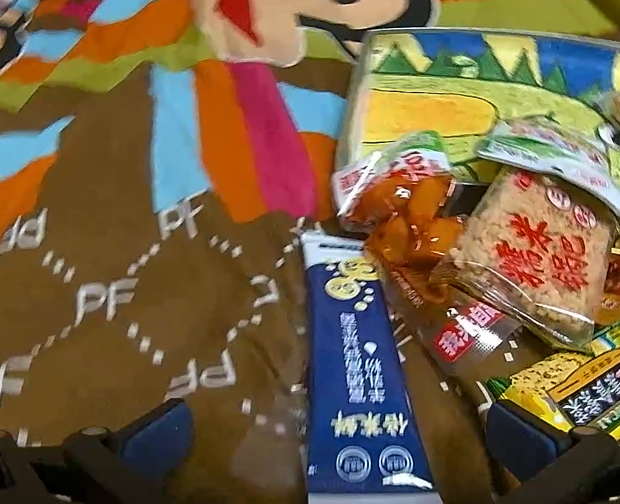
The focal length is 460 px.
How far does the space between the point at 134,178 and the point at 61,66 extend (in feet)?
0.756

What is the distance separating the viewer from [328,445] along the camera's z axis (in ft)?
0.494

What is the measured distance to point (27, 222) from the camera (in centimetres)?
23.1

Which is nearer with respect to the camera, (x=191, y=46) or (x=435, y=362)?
(x=435, y=362)

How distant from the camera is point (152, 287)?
8.95 inches

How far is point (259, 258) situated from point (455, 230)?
0.342ft

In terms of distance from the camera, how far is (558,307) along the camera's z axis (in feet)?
0.594

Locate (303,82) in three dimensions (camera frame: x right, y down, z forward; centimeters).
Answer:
(-0.7, -14.7, 38.2)

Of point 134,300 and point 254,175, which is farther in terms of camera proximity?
point 254,175

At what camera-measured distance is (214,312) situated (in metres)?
0.224

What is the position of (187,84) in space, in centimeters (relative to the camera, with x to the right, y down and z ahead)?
(-10.8, -14.8, 37.8)

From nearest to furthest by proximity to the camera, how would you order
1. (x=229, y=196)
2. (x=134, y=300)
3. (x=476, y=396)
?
(x=476, y=396)
(x=134, y=300)
(x=229, y=196)

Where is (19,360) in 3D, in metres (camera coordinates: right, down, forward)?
(-0.129, 0.045, 0.169)

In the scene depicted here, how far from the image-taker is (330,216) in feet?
0.932

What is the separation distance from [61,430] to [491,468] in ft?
0.559

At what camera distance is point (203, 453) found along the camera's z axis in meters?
0.162

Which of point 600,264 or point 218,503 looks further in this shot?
point 600,264

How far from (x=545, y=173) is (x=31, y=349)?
276 mm

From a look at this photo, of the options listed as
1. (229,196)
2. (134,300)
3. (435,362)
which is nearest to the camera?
(435,362)

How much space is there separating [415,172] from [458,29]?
0.269 m

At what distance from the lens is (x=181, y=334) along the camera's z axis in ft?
0.698

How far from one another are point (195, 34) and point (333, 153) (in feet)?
0.705

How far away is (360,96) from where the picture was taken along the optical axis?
379mm
